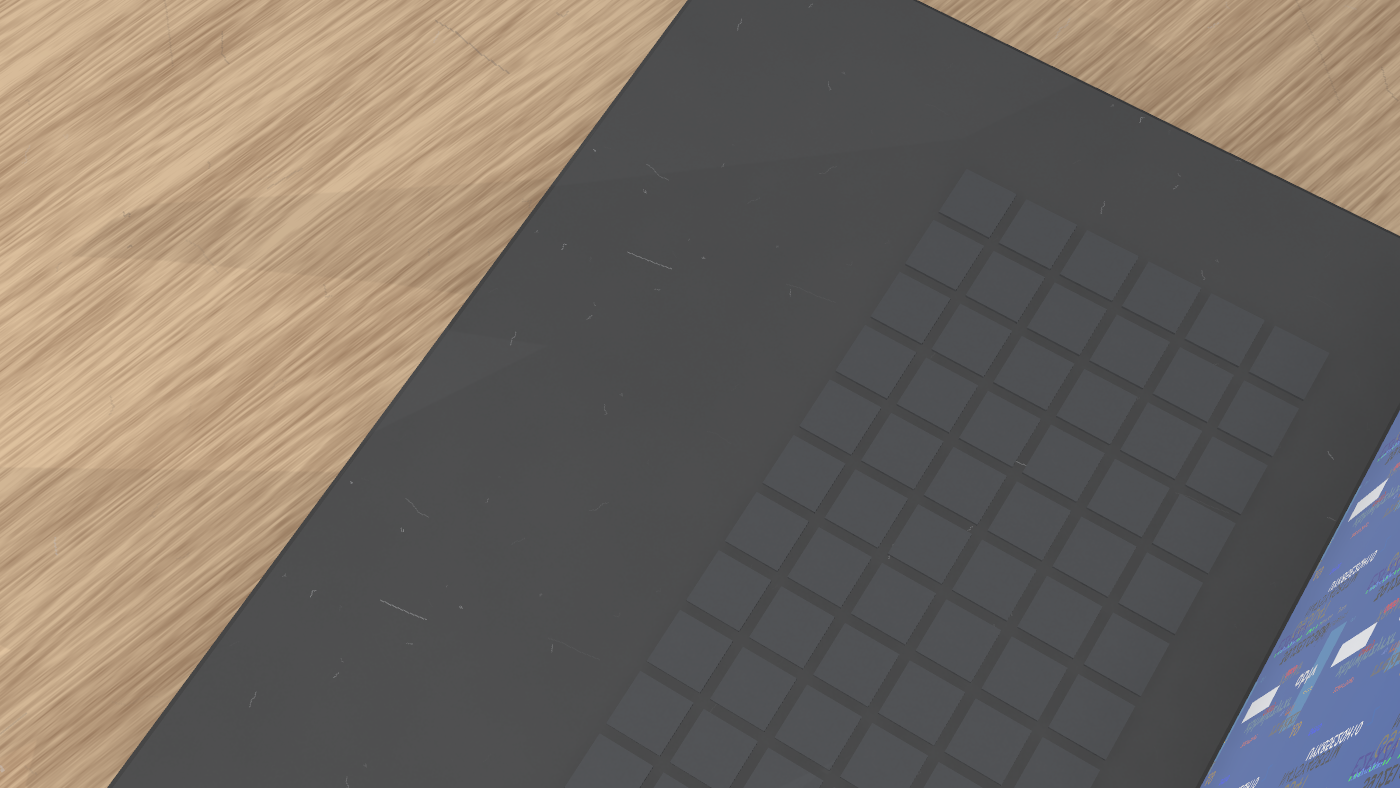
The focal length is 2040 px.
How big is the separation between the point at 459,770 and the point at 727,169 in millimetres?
185

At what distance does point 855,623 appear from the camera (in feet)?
1.721

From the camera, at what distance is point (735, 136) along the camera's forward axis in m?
0.584

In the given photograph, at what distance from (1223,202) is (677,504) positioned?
0.176 m

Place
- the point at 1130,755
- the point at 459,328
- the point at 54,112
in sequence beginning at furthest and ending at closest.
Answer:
1. the point at 54,112
2. the point at 459,328
3. the point at 1130,755

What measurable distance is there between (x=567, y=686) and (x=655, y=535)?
0.046m

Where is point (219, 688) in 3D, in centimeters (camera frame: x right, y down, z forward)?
(-12.3, 7.5, 52.3)

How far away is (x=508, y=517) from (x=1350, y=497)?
0.220m

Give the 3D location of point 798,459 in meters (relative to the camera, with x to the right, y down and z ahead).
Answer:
(0.026, 0.017, 0.542)

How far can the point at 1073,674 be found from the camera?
51.7cm

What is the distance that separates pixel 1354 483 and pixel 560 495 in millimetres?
209

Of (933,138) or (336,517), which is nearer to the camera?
(336,517)

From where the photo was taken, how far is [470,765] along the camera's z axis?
1.682 ft

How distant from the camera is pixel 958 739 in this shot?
511mm

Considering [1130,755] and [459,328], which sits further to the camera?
[459,328]

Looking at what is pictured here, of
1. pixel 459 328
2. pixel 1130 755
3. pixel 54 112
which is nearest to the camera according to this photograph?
pixel 1130 755

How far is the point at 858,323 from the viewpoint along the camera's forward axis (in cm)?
55.9

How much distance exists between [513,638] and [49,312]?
0.171 m

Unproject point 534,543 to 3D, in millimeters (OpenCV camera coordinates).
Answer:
(-43, 39, 536)

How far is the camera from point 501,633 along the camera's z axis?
0.526 meters

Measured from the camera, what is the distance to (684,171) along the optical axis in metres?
0.580

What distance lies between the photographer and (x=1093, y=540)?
20.89 inches
